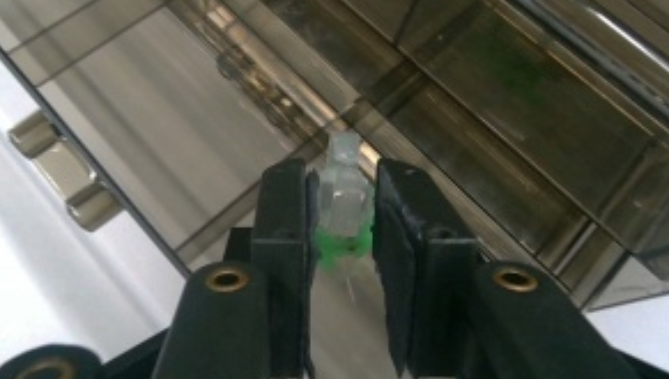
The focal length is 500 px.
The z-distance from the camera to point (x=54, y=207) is 16.2 cm.
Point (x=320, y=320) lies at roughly 16.6 cm from the camera.
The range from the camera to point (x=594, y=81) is 9.2 cm.
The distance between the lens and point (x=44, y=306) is 15.0 cm.
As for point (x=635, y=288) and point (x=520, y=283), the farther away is point (x=635, y=288).
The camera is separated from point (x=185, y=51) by 19.3 cm.
